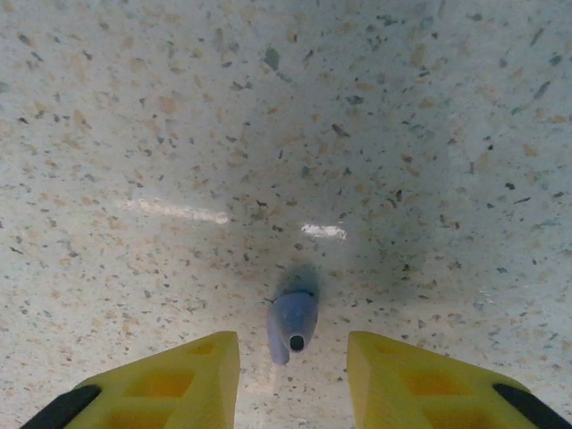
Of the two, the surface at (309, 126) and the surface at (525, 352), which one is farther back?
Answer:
surface at (525, 352)
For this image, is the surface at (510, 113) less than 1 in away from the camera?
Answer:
no
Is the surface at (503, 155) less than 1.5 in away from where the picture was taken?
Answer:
no
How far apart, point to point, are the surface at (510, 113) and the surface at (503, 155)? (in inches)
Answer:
0.4
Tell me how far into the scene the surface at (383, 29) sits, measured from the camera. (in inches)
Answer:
2.6
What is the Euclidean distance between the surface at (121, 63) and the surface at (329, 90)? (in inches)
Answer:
1.8
